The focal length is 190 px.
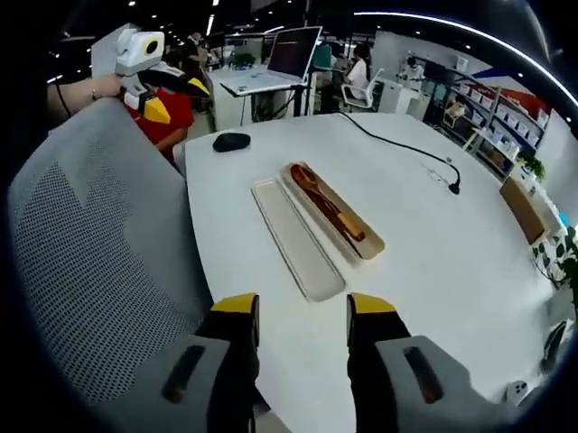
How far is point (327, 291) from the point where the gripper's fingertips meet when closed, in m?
0.11

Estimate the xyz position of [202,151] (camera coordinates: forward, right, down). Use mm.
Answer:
(452, -255, -165)

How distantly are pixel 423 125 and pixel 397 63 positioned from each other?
4498mm

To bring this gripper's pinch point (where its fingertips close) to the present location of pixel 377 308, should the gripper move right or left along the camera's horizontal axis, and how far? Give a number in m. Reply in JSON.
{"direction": "right", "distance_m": 0.031}

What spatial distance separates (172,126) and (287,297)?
957mm

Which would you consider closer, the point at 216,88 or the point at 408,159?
the point at 408,159

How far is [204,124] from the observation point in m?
2.42

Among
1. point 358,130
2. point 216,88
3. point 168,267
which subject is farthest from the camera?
point 216,88

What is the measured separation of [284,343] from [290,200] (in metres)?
0.23

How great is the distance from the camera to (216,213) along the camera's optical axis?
0.31 metres

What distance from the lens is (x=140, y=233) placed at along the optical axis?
0.570ft

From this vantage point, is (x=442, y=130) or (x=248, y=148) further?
(x=442, y=130)

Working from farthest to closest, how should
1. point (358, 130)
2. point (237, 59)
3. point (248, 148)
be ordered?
point (237, 59) > point (358, 130) > point (248, 148)

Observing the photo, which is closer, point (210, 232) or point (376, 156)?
point (210, 232)

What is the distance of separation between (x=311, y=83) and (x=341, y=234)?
2.24m

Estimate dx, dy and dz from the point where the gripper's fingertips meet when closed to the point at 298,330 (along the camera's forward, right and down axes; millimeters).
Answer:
(64, -10, 82)

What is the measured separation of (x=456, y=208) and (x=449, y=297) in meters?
0.26

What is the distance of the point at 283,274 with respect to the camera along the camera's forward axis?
24.1cm

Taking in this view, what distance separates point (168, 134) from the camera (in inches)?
29.17

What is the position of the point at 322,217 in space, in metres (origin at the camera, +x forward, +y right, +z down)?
(0.294, 0.040, 0.009)

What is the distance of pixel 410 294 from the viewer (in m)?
0.22

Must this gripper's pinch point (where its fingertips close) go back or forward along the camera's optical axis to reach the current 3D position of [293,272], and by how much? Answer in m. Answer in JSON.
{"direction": "forward", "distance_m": 0.116}

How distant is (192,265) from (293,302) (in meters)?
0.16

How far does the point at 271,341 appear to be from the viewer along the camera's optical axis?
180 mm

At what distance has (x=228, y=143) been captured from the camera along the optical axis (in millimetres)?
441

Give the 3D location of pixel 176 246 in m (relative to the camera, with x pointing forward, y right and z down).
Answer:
(0.240, -0.179, 0.051)

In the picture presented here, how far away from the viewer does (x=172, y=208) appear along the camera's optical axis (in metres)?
0.28
